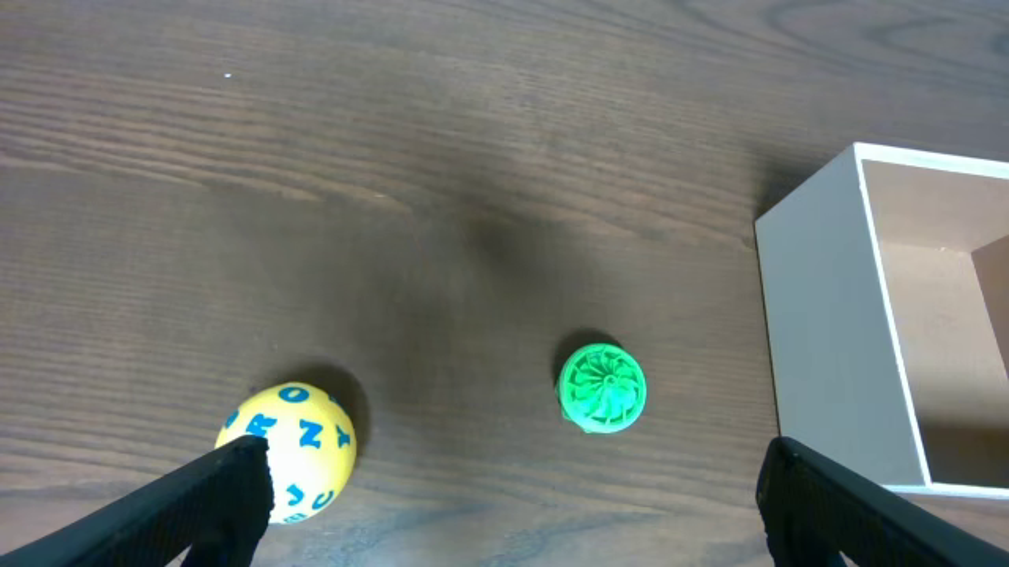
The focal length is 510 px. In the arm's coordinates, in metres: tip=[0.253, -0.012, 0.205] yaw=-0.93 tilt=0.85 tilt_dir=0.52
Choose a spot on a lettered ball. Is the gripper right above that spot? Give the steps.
Lettered ball: pixel (292, 415)
Spot straight below the gripper: (450, 483)
Offset right in the image ~ -0.078 m
Offset up in the image ~ 0.027 m
Image right, in the arm's axes = (cos(yaw), sin(yaw)) = (cos(-0.93), sin(-0.93)) = (0.598, -0.802)
Image up, in the arm's axes = (-sin(yaw), cos(yaw)) = (0.802, 0.598)
Move = offset right * image right + offset up * image up = -0.078 * (0.598, -0.802) + 0.027 * (0.802, 0.598) = (-0.025, 0.079) m
New position = tip + move = (0.253, -0.012) + (-0.025, 0.079) = (0.228, 0.067) m
Length of the move = sqrt((-0.025)**2 + 0.079**2) = 0.083 m
Lined up (within 0.02 m)? 0.083 >= 0.02, so no
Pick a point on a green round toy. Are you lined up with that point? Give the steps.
Green round toy: pixel (601, 380)
Spot straight below the gripper: (450, 483)
Offset right in the image ~ 0.083 m
Offset up in the image ~ 0.056 m
Image right, in the arm's axes = (cos(yaw), sin(yaw)) = (cos(-0.93), sin(-0.93)) = (0.598, -0.802)
Image up, in the arm's axes = (-sin(yaw), cos(yaw)) = (0.802, 0.598)
Move = offset right * image right + offset up * image up = 0.083 * (0.598, -0.802) + 0.056 * (0.802, 0.598) = (0.095, -0.033) m
New position = tip + move = (0.253, -0.012) + (0.095, -0.033) = (0.348, -0.045) m
Length of the move = sqrt(0.095**2 + (-0.033)**2) = 0.101 m
Lined up (within 0.02 m)? 0.101 >= 0.02, so no
